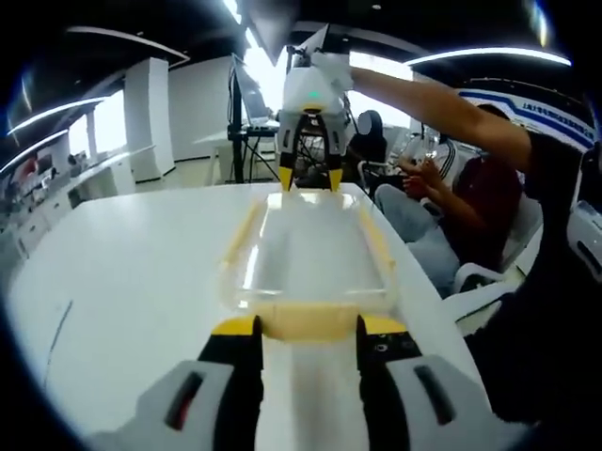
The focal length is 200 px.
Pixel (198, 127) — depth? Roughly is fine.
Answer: 374 cm
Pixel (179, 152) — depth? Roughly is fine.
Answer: 396 cm
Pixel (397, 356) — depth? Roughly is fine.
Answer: 6 cm
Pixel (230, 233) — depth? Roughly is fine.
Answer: 32 cm
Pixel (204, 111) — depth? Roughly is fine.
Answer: 358 cm
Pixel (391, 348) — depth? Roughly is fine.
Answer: 7 cm
